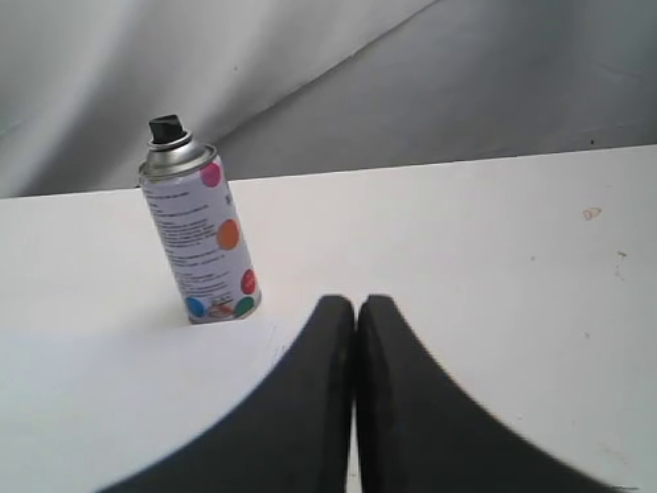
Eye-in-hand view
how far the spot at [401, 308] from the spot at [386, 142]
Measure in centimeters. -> 55.7 centimeters
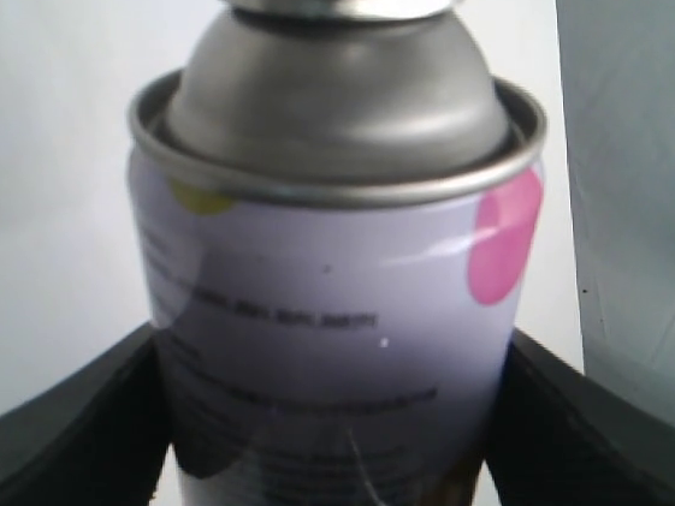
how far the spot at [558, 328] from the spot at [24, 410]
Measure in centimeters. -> 48.8 centimeters
